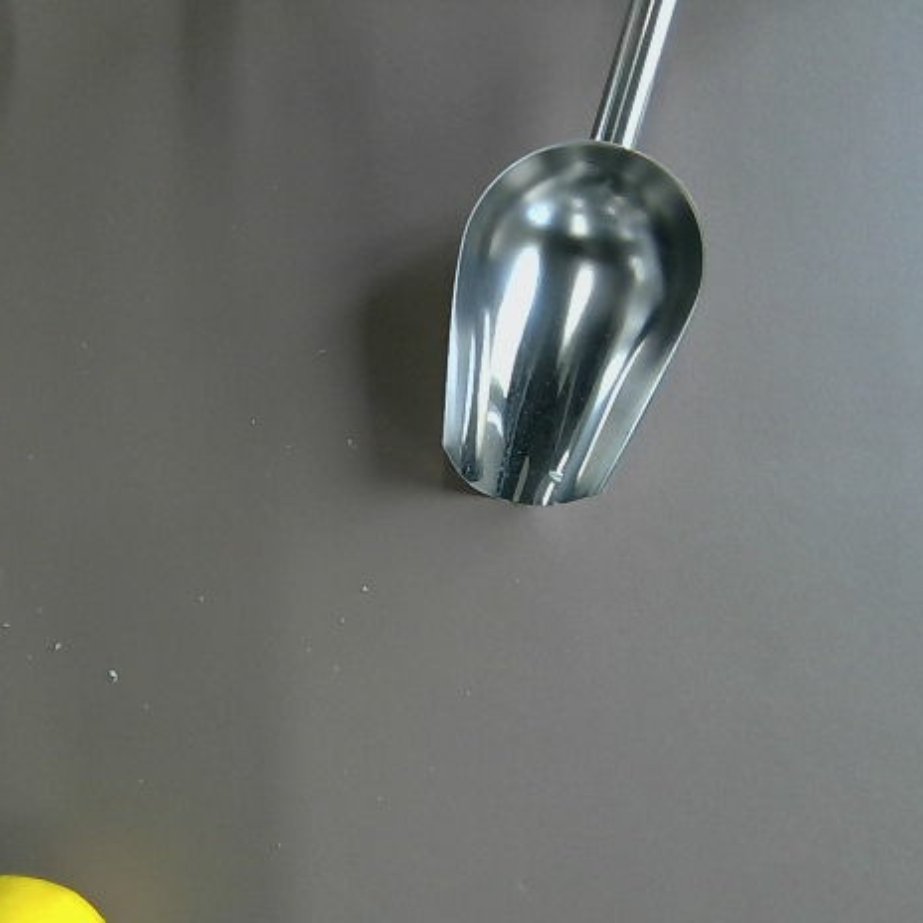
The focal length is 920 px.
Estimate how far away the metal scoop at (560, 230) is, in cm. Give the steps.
Actual size ≈ 9.0 cm
Opposite edges: (471, 219), (702, 248)
Size in pixels = √((702 - 471)² + (248 - 219)²) = 233 px
Depth = focal length × actual size / size in pixels = 920 × 9.0 / 233 = 35.5 cm
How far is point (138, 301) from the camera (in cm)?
40.8
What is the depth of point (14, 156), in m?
0.417
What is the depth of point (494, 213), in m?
0.368
